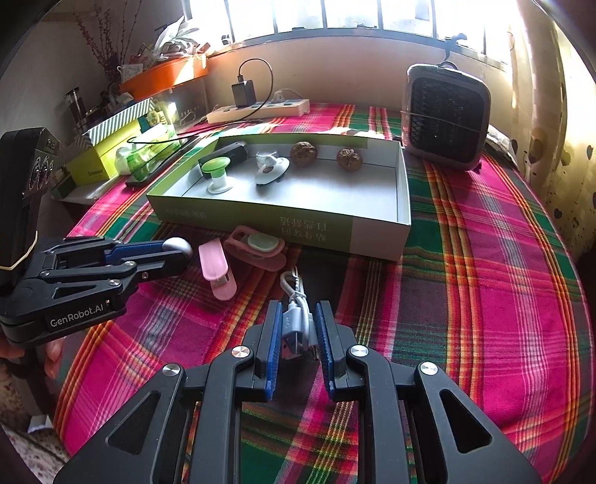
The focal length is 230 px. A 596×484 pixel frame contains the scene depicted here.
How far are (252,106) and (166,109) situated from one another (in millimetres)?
266

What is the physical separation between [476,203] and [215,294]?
0.27m

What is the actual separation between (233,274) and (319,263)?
0.206 feet

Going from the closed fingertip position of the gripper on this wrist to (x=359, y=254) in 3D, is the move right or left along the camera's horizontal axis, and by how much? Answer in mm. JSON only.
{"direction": "right", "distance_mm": 44}

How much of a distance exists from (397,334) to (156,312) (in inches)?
6.61

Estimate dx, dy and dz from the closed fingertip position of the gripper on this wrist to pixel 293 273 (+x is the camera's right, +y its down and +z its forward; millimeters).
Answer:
(-3, -22, 10)

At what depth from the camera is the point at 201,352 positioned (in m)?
0.12

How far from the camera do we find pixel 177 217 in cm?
20.1

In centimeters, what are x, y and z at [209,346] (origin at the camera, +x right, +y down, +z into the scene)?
(-5.4, 6.0, 12.7)

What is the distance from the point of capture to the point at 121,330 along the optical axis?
0.14 meters

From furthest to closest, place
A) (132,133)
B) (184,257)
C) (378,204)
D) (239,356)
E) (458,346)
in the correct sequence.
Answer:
(132,133) → (378,204) → (184,257) → (458,346) → (239,356)

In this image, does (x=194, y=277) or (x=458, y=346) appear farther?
(x=194, y=277)

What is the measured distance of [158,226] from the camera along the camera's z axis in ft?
0.71

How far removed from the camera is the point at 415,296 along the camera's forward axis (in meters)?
0.14

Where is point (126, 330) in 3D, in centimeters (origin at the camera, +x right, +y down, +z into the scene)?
(-13.4, 6.3, 13.6)

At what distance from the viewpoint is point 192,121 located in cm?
55.0

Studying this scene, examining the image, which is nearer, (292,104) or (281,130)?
(281,130)

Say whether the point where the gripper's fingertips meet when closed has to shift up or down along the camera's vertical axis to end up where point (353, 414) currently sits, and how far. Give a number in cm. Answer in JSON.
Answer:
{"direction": "down", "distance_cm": 4.9}

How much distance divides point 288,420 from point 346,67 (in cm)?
64.9

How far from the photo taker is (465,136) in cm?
19.3

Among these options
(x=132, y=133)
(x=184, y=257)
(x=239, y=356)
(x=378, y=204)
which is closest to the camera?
(x=239, y=356)

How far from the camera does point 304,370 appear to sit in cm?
11.4

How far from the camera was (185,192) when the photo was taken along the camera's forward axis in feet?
0.81

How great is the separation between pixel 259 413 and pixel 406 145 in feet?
1.06

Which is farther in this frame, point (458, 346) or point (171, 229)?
point (171, 229)

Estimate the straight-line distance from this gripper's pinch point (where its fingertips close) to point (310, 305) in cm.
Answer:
1.4

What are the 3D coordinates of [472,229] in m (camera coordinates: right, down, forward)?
(0.163, -0.018, 0.167)
